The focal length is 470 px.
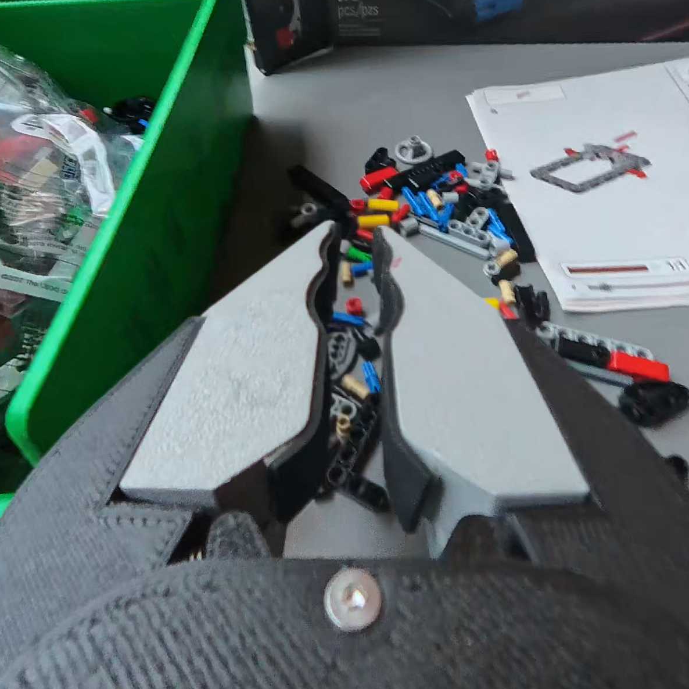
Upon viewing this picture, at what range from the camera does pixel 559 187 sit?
25.5 cm

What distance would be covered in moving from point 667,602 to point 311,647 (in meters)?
0.040

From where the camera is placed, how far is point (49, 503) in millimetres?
68

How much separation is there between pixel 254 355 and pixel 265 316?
0.011 meters

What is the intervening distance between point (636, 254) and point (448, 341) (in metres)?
0.193

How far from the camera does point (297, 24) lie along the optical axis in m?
0.326

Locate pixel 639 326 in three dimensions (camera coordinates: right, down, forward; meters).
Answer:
(0.134, -0.010, 0.209)

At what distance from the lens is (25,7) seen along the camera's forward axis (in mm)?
261

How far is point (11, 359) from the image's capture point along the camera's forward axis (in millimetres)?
152

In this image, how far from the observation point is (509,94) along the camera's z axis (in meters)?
0.304

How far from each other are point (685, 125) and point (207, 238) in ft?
0.981

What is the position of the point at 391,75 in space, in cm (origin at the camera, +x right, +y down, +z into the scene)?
(3.7, -20.9, 33.0)

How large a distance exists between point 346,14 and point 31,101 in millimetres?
243

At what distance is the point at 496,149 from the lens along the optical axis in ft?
0.908

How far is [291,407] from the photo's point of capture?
79mm

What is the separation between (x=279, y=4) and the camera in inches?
12.10

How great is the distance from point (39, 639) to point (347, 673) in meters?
0.033

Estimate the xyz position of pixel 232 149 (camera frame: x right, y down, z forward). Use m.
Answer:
(-0.064, -0.115, 0.257)
